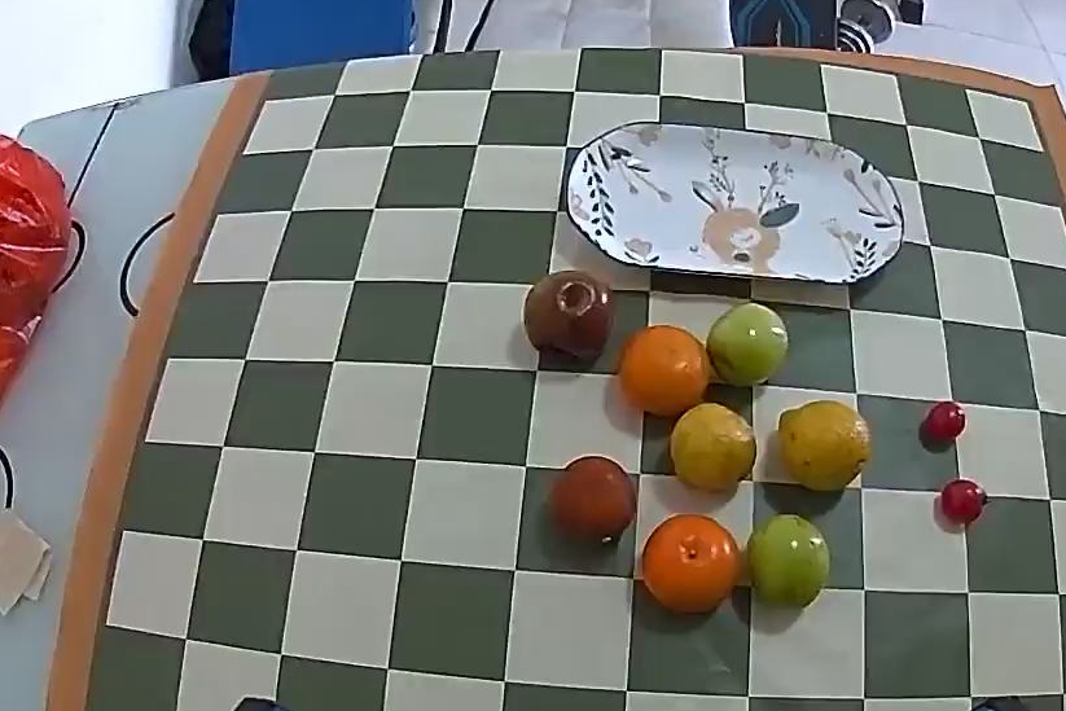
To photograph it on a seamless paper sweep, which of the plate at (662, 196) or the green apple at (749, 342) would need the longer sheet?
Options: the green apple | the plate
the plate
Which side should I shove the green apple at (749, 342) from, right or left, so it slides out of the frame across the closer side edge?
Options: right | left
left
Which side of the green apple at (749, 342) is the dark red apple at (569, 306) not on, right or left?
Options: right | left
right
